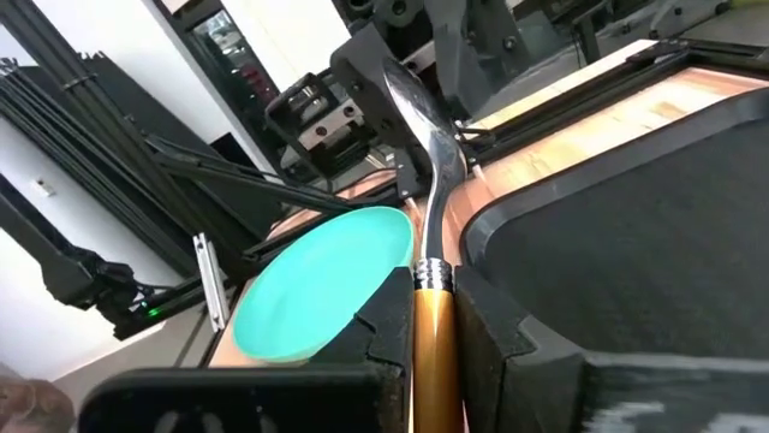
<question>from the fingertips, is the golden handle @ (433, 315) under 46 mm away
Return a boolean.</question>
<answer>True</answer>
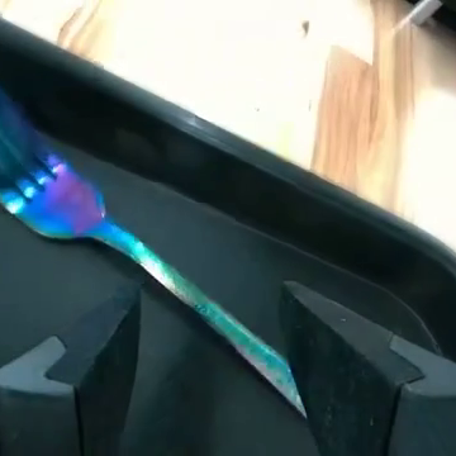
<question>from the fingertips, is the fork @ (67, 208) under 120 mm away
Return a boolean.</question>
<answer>True</answer>
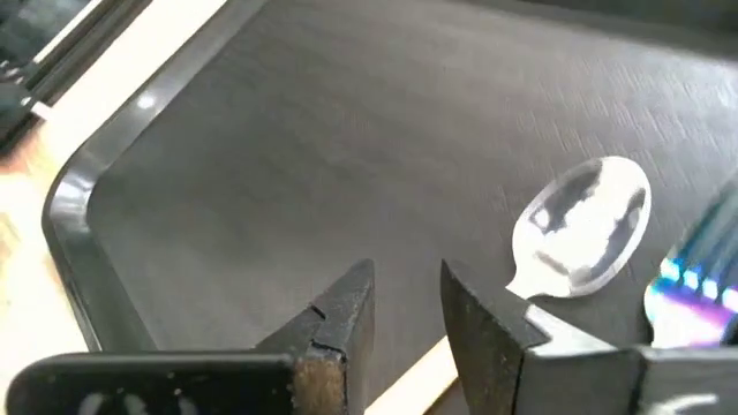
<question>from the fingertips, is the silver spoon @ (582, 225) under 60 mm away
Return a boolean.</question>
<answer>False</answer>
